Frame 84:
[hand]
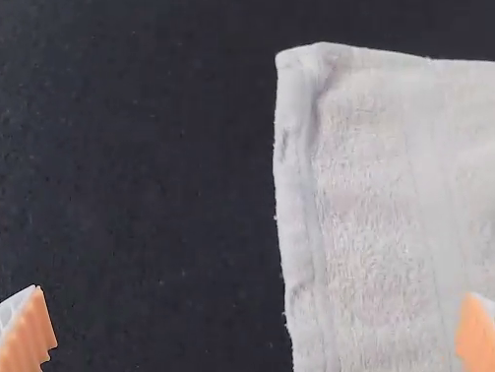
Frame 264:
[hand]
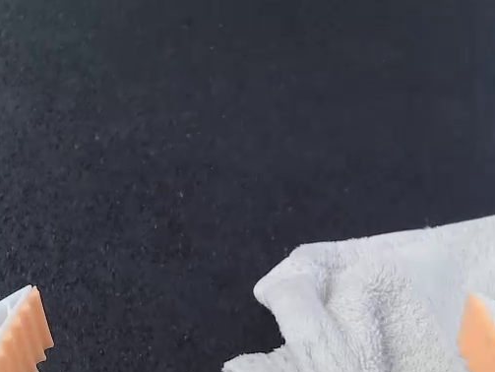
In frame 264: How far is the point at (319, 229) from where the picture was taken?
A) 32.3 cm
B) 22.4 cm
B
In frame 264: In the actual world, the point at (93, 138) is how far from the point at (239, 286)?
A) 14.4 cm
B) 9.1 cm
B
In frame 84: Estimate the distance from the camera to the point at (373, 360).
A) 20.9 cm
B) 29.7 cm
A
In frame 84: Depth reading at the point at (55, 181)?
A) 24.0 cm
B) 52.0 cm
A
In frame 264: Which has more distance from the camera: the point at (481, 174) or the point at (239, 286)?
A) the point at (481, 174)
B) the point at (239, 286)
A
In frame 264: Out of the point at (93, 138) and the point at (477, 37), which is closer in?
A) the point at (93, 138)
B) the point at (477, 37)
A
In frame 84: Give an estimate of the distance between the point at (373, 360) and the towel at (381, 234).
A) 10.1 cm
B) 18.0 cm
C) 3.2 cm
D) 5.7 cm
D
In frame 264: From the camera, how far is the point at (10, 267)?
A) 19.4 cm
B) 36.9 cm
A
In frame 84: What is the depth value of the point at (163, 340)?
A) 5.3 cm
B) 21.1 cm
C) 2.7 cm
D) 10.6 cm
B
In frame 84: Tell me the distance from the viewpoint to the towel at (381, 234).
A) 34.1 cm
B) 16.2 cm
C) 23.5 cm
C
